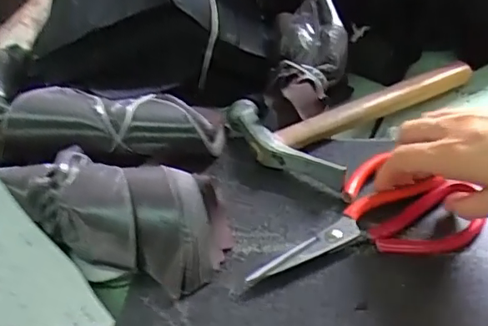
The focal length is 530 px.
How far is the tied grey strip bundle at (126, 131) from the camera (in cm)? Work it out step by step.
Opposite edges: (2, 124), (224, 129)
Real span ≈ 19.1 cm
Apparent span = √((224 − 2)² + (129 − 124)²) = 222 px
Distance = focal length × real span ÷ apparent span = 530 × 19.1 ÷ 222 = 45.6 cm
